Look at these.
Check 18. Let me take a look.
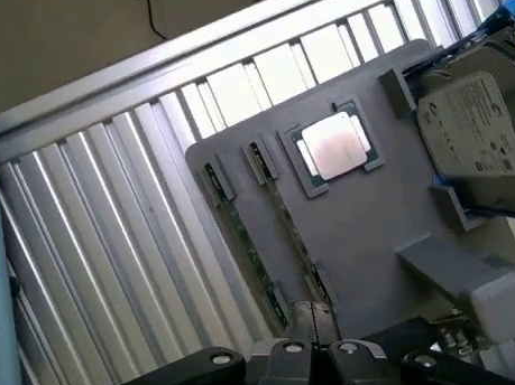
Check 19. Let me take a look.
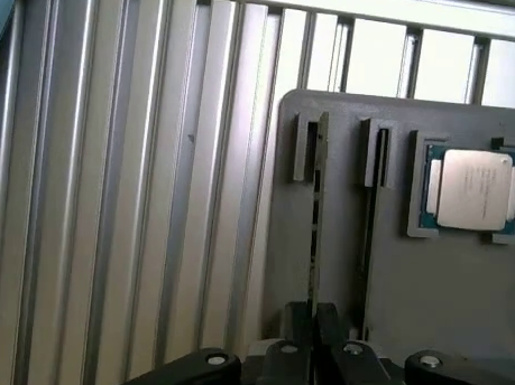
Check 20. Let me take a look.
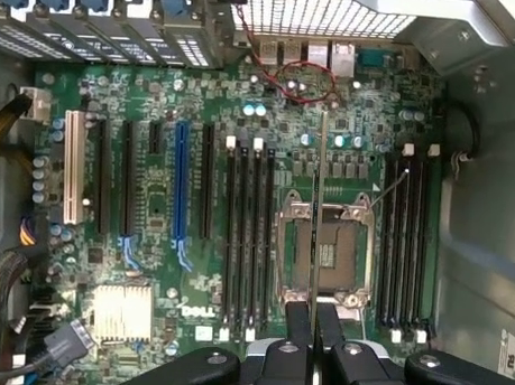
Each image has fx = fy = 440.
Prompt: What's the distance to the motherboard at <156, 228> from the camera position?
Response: 0.354 meters

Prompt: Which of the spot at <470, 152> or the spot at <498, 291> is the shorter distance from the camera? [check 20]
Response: The spot at <498, 291>

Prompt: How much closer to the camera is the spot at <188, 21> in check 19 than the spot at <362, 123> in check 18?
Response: 0.078 meters

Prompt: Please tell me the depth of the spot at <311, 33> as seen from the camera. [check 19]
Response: 0.247 meters

